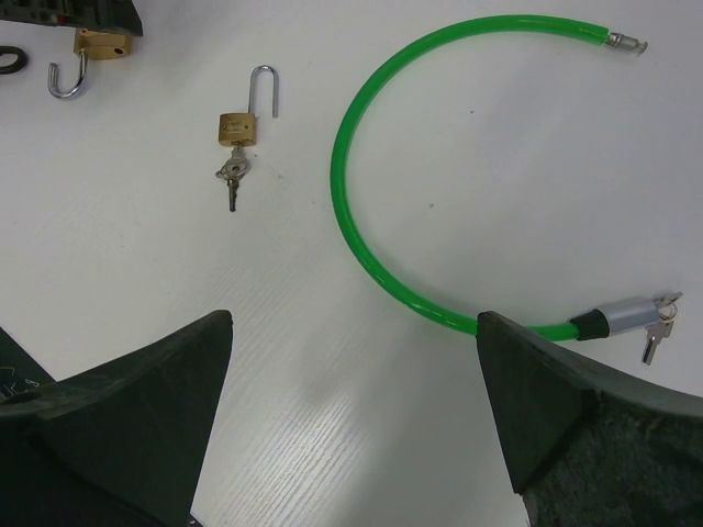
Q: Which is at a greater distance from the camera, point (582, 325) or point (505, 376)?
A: point (582, 325)
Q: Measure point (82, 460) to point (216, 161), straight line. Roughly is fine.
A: 333 millimeters
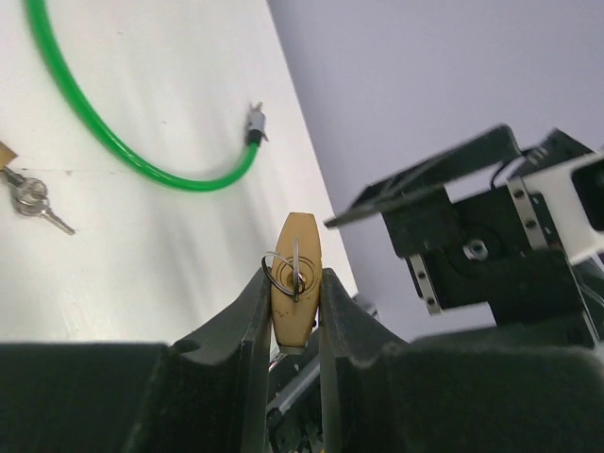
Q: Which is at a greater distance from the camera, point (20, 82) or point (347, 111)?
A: point (347, 111)
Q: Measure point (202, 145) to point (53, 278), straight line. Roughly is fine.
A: 227 millimeters
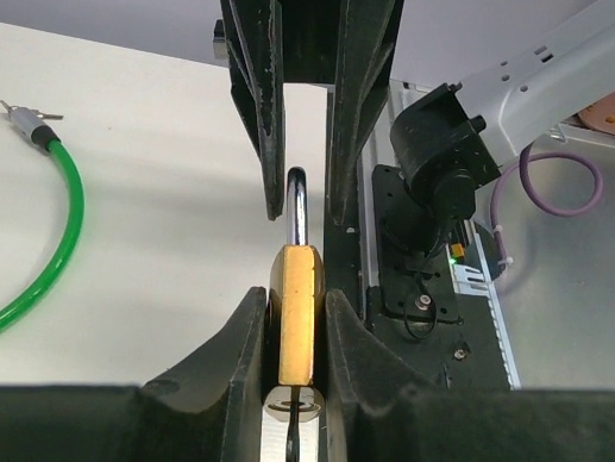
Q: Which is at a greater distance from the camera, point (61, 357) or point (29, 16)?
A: point (29, 16)
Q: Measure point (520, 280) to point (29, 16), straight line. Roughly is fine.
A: 710 millimeters
